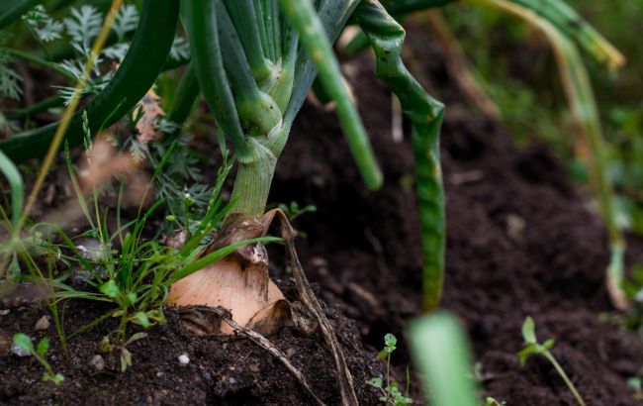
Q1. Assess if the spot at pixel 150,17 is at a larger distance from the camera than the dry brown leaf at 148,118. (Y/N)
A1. N

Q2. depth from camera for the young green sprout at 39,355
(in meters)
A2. 0.618 meters

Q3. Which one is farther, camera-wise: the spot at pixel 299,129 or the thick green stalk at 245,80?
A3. The spot at pixel 299,129

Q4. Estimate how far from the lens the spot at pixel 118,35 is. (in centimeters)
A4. 80.8 centimeters

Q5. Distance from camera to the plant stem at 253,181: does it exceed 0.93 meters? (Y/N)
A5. N

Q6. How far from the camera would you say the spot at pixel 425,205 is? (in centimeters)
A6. 82.6 centimeters

